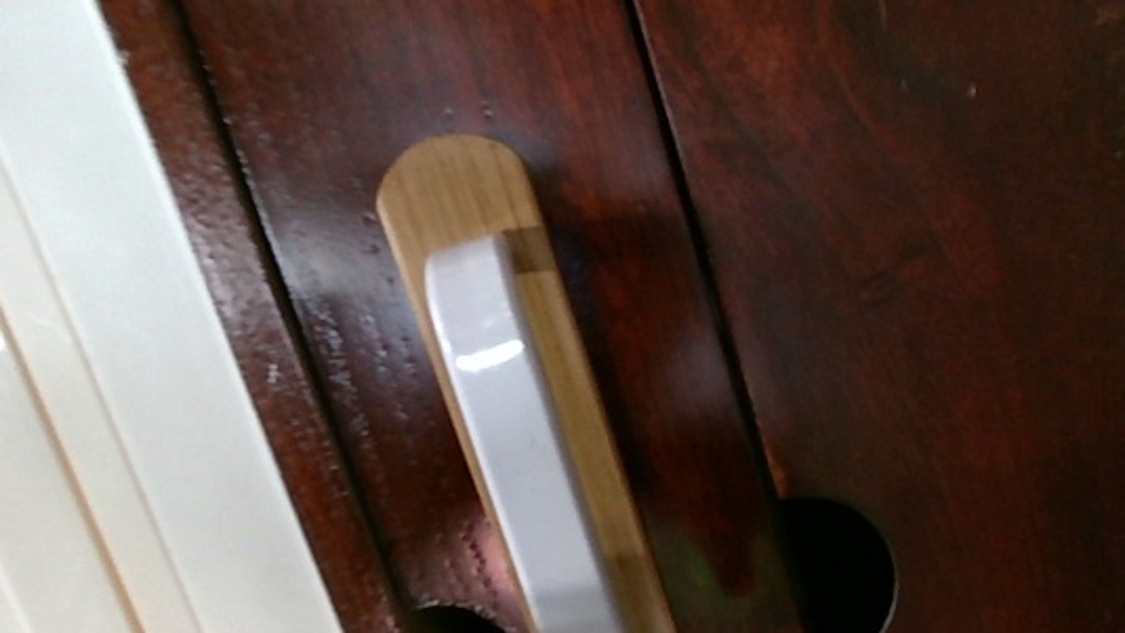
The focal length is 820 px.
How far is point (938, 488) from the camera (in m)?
0.172
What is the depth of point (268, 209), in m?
0.158
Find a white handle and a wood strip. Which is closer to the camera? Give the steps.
White handle: pixel (478, 314), depth ~ 13.3 cm
Wood strip: pixel (459, 188), depth ~ 15.5 cm
Comparison: 13.3 < 15.5
Closer to the camera: white handle
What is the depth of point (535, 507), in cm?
13.7
